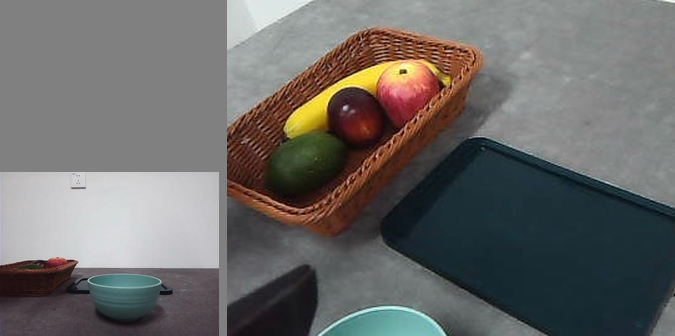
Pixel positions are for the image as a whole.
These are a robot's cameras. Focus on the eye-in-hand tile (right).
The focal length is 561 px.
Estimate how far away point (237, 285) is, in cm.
51.7
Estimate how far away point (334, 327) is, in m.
0.403
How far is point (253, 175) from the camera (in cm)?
60.5
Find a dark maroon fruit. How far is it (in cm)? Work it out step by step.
Location: (355, 113)
Opposite edges: (334, 95), (377, 139)
Apparent size = √((377 − 334)² + (139 − 95)²) = 62 px
Physical size ≈ 6.4 cm
Depth = focal length × physical size / apparent size = 561 × 6.4 / 62 = 57.9 cm
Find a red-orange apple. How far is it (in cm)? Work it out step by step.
Location: (404, 89)
Opposite edges: (383, 107), (429, 66)
Apparent size = √((429 − 383)² + (107 − 66)²) = 62 px
Physical size ≈ 6.7 cm
Depth = focal length × physical size / apparent size = 561 × 6.7 / 62 = 60.6 cm
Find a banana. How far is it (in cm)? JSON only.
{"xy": [309, 115], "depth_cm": 62.3}
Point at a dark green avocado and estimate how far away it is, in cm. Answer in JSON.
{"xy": [306, 164], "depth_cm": 56.6}
